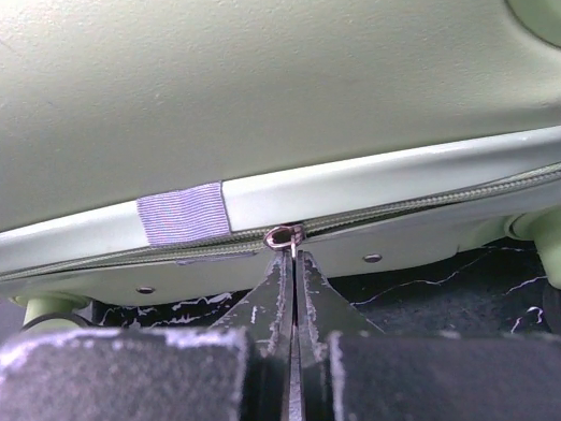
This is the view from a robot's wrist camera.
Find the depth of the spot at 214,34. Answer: 10.3 centimeters
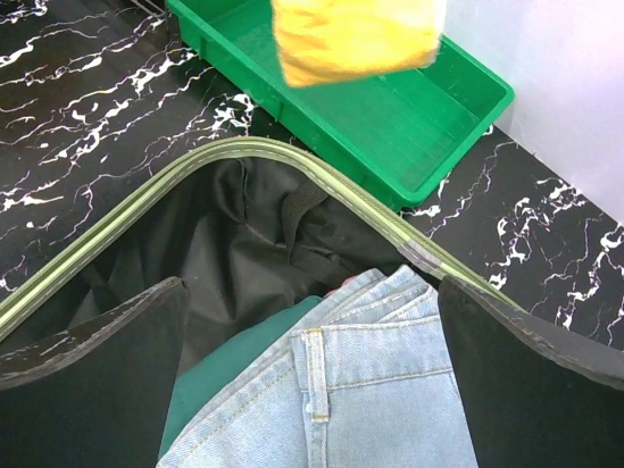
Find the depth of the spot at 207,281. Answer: 39.6 centimeters
